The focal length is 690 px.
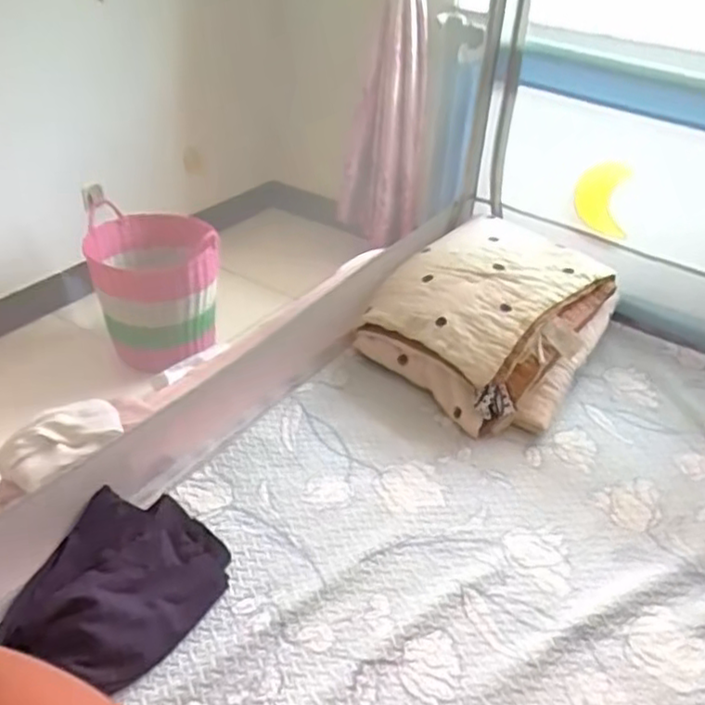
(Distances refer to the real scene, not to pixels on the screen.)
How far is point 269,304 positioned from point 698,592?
1579 mm

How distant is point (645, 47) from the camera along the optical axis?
1.557m

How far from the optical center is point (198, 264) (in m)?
1.853

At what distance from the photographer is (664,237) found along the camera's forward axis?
1.586 meters

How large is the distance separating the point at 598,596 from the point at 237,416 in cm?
69.2

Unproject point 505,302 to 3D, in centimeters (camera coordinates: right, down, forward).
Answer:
(31.0, -10.1, 140.1)

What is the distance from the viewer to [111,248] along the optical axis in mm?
2072

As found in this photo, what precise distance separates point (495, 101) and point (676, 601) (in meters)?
1.061

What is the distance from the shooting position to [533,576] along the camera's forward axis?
1.109m

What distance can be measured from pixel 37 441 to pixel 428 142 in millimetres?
1311

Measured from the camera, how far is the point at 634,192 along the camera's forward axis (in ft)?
5.069

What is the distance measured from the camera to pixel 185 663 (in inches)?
38.02

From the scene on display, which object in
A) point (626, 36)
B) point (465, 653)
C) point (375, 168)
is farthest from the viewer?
point (375, 168)

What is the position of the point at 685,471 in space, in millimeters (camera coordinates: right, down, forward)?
(629, 225, 1301)

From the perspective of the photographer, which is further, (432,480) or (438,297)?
(438,297)

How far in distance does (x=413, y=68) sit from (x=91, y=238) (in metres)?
1.037

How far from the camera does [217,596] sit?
104.4 cm

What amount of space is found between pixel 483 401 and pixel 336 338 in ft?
1.165

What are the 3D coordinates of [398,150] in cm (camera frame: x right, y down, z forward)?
(13.9, -61.3, 209.4)

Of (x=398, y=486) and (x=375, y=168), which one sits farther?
(x=375, y=168)

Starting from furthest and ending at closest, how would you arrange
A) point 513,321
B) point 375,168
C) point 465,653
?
point 375,168 > point 513,321 > point 465,653

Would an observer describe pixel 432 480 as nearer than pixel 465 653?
No

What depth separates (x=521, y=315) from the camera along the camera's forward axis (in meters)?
1.380
